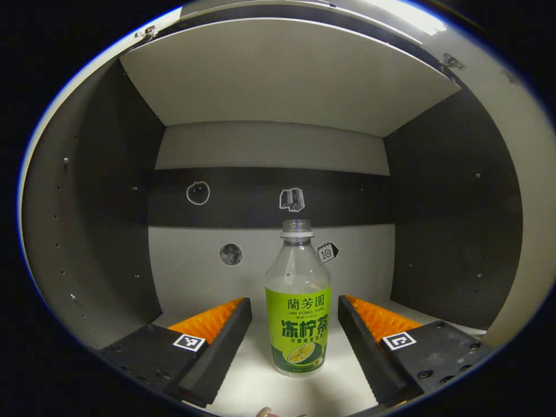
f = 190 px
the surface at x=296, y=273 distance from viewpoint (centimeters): 14
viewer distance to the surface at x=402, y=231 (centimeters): 32
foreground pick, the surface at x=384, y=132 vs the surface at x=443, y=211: surface at x=443, y=211
